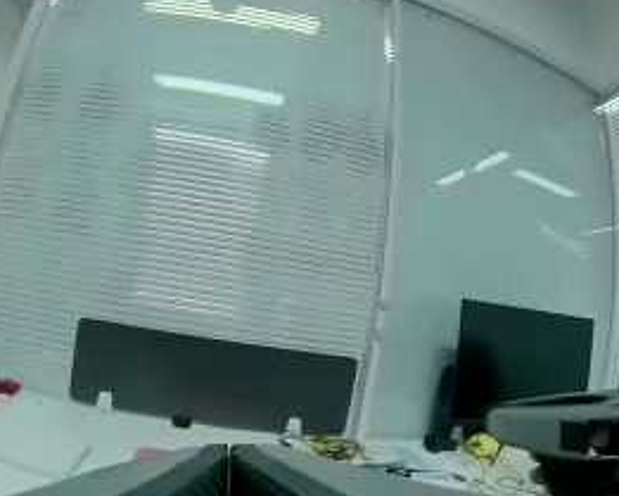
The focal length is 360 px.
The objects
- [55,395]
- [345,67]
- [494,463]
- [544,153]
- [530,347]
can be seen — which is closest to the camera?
[55,395]

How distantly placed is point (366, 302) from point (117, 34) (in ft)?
3.726

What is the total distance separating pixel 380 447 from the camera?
90.7 cm

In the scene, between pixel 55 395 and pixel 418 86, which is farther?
pixel 418 86

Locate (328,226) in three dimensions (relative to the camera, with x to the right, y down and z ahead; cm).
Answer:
(5.6, -6.3, 107.0)

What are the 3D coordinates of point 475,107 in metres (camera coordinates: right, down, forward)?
(0.631, -0.517, 1.309)

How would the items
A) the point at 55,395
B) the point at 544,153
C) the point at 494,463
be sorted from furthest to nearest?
the point at 544,153, the point at 494,463, the point at 55,395

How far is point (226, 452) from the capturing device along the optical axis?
94 mm

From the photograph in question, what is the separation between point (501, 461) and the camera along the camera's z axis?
0.933 m

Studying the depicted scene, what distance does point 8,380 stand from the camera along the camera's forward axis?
690mm

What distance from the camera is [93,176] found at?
86.6cm

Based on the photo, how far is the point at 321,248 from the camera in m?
1.055

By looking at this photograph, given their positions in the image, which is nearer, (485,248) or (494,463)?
(494,463)

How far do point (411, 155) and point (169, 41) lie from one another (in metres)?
0.847

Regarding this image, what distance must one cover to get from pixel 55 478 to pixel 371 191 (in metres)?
1.081

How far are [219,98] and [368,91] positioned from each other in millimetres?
496

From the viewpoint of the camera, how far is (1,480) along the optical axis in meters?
0.365

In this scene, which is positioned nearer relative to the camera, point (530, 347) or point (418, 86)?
point (530, 347)

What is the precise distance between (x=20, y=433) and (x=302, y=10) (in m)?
1.470

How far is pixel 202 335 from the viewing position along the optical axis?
916 millimetres

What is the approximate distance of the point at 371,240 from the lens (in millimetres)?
1110

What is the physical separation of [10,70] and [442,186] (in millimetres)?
1422

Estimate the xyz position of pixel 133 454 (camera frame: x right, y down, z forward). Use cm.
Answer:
(-34.4, 43.0, 60.6)
